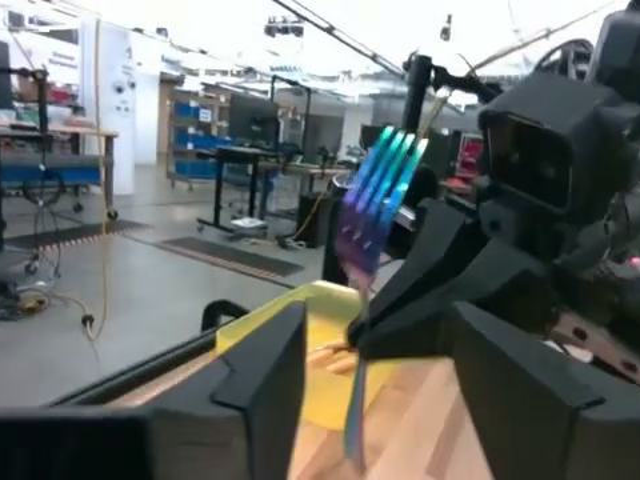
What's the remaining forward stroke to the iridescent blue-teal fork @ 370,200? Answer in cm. Approx. 4.4 centimetres.
